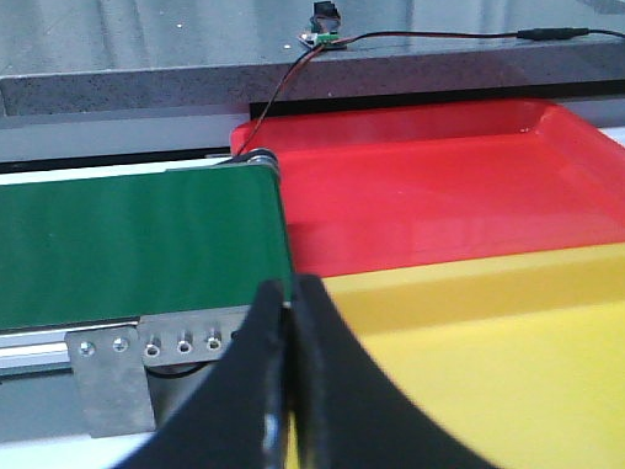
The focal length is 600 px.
Would taping a card over the right half of the image leave the red tray located at (448, 187) mostly uncovered? Answer in JSON. Answer: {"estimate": "no"}
Ignoring the half of the frame that the part of the yellow tray located at (534, 372) is in, which half remains to look at, right or left? Answer in JSON. Answer: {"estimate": "left"}
